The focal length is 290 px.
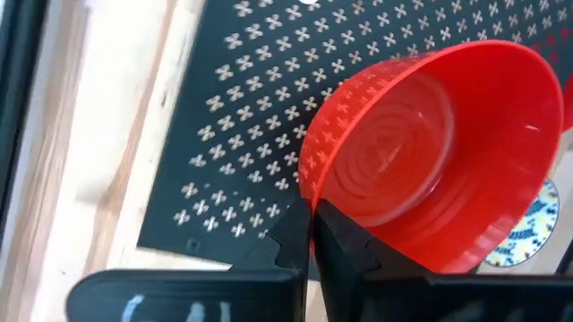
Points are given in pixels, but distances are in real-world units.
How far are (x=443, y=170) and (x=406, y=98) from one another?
0.165 ft

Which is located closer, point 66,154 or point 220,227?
point 220,227

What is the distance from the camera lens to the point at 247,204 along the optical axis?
0.17m

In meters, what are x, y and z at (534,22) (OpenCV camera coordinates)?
(0.153, -0.088, 0.179)

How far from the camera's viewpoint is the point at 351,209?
0.15m

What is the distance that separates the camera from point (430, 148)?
152 millimetres

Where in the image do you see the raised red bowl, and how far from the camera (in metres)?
[430,152], 0.153 metres

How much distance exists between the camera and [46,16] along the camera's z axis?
0.25 m

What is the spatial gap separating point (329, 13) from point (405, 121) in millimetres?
68

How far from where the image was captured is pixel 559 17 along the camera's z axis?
0.18 metres

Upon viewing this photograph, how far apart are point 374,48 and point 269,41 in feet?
0.19

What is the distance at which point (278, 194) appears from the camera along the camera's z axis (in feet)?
0.55

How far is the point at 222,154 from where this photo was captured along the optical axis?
0.15m

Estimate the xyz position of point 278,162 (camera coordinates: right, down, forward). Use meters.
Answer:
(-0.005, -0.001, 0.163)

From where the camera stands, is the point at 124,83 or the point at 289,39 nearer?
the point at 289,39

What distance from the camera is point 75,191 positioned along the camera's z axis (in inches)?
11.10

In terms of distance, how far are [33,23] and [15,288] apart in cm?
25.6

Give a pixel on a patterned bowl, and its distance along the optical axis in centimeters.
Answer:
(527,234), 36.9 centimeters

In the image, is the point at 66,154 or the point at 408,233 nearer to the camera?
the point at 408,233
